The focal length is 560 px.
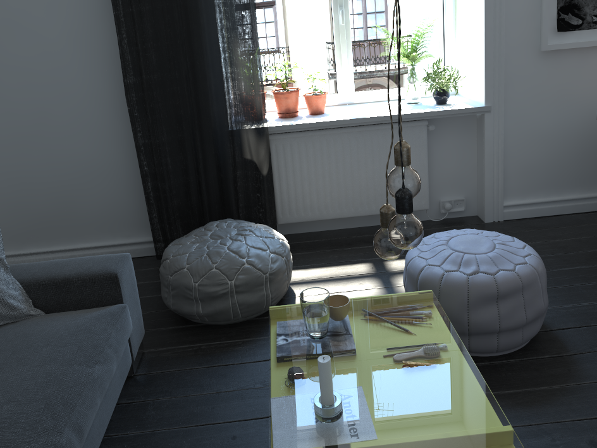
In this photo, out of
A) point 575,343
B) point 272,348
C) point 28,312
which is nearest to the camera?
point 28,312

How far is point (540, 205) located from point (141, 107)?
2584 mm

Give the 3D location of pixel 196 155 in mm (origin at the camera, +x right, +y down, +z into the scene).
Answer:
(-600, -402, 3251)

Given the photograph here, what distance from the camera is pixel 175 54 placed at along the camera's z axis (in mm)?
3040

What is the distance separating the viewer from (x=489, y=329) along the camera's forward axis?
7.44ft

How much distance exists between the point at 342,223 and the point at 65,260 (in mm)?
1849

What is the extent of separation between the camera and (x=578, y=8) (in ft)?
10.5

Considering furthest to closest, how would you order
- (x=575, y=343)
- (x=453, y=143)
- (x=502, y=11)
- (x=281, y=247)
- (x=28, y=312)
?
1. (x=453, y=143)
2. (x=502, y=11)
3. (x=281, y=247)
4. (x=575, y=343)
5. (x=28, y=312)

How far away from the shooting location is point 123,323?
86.5 inches

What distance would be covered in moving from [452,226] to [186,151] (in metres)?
1.75

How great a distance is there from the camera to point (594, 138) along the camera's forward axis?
11.5 feet

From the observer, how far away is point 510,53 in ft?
10.7

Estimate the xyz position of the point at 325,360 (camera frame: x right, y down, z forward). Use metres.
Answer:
(0.07, 0.34, 1.48)

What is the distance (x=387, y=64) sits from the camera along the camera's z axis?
3734mm

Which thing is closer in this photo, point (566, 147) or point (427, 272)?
point (427, 272)

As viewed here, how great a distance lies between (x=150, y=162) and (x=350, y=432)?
28.3 feet

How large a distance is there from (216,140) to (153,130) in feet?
1.20

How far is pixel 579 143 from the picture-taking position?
11.5ft

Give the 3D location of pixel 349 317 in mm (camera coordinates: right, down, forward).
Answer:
(984, 1792, 11079)

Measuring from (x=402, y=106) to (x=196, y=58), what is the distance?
4.48ft

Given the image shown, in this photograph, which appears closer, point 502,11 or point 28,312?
point 28,312

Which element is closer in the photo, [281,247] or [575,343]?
[575,343]

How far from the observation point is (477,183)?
12.0 ft
